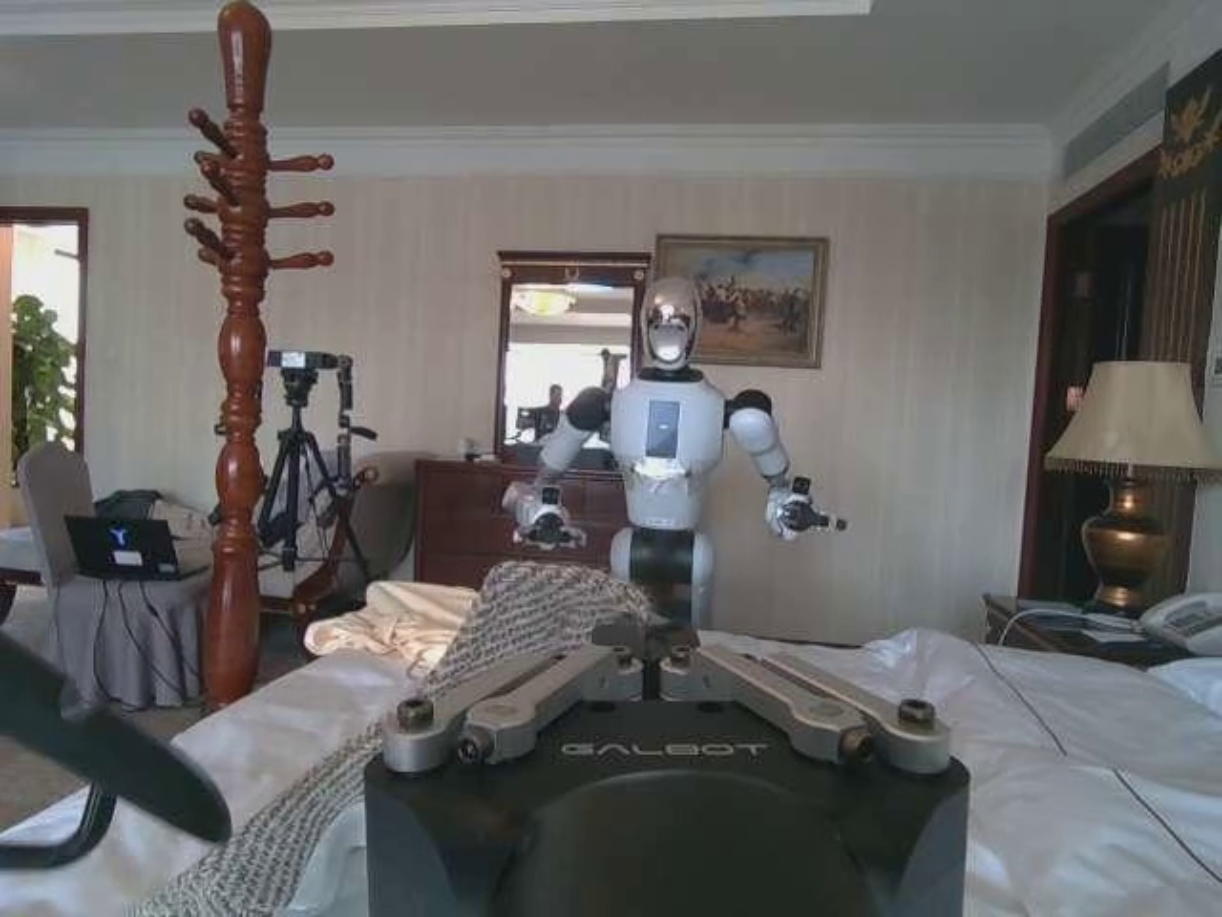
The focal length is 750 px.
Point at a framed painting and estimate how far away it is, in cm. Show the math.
Location: (739, 302)
Opposite edges: (737, 364), (740, 237)
Size in pixels = √((740 - 737)² + (364 - 237)²) = 127 px
Actual size ≈ 60.0 cm
Depth = focal length · actual size / size in pixels = 750 · 60.0 / 127 = 354.3 cm
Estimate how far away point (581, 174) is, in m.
3.63
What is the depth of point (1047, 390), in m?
3.24
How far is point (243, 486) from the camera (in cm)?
137.2
